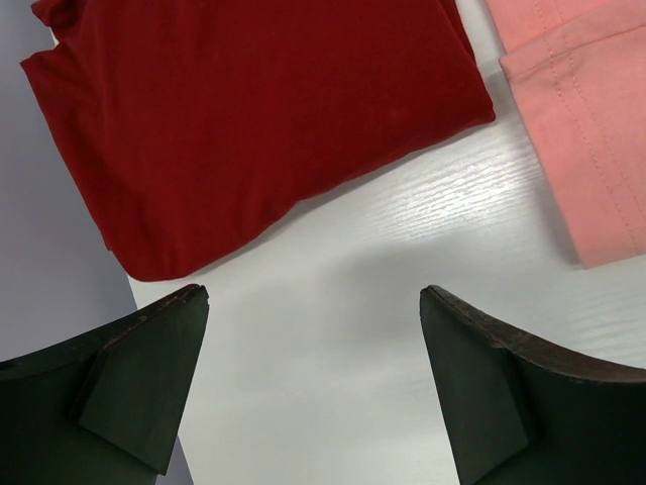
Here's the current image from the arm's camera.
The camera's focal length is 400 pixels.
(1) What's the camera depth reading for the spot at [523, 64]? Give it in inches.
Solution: 6.3 inches
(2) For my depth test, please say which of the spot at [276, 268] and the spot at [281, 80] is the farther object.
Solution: The spot at [276, 268]
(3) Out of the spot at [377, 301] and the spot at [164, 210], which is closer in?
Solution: The spot at [377, 301]
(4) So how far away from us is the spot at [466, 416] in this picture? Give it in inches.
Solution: 4.0 inches
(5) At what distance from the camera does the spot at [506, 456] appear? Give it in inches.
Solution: 3.1 inches
